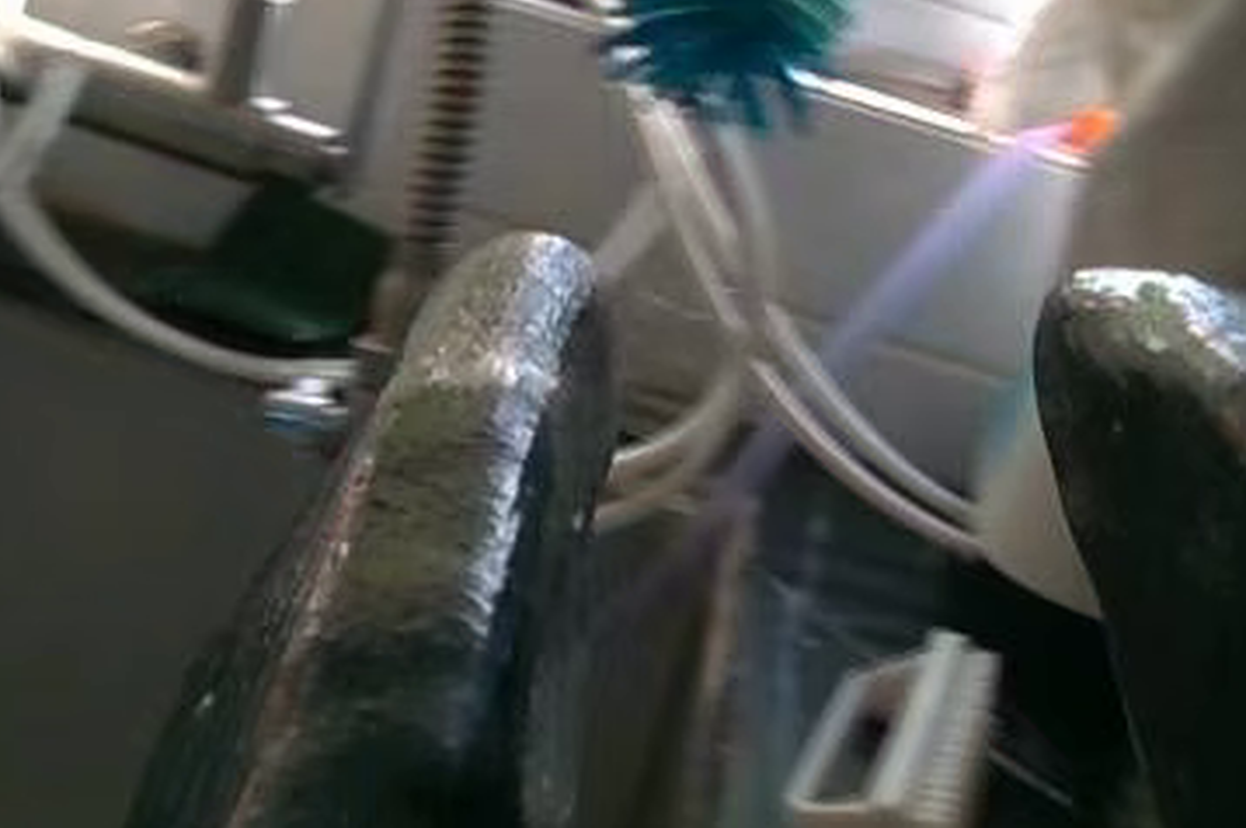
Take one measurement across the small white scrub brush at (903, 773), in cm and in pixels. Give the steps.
Real size ~ 3.8 cm
Endpoints: (807, 749), (979, 793)
Apparent size = sqrt((979 - 807)**2 + (793 - 749)**2) = 178 px
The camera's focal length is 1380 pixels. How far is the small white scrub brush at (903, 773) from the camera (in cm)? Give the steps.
Distance = focal length * real size / apparent size = 1380 * 3.8 / 178 = 29.5 cm
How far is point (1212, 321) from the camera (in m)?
0.081
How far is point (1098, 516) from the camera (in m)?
0.088
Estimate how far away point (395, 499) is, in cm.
6.4
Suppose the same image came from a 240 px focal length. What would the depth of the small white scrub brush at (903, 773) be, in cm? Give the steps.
Distance = focal length * real size / apparent size = 240 * 3.8 / 178 = 5.1 cm
